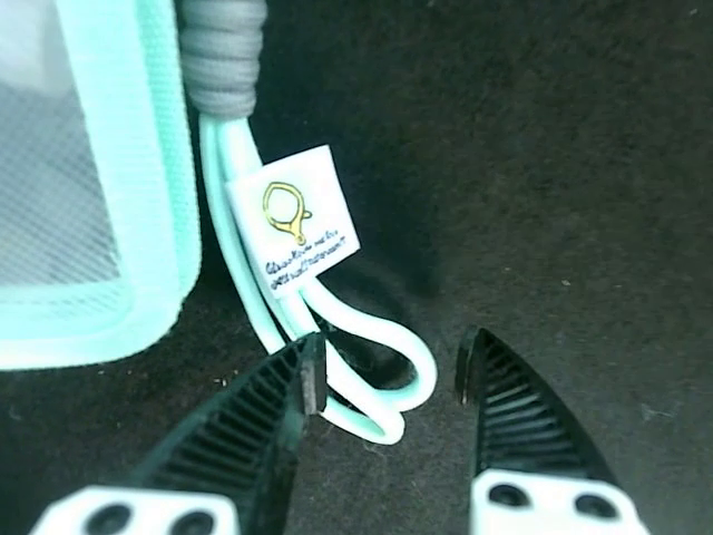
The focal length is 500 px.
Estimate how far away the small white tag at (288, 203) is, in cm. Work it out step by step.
True size ≈ 2.9 cm
Edge pixels: (275, 162), (313, 276)
Size in the image = √((313 − 275)² + (276 − 162)²) = 120 px
Distance = focal length × true size ÷ size in the image = 500 × 2.9 ÷ 120 = 12.1 cm
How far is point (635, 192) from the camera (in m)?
0.147
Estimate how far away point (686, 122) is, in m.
0.144
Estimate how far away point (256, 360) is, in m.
0.141
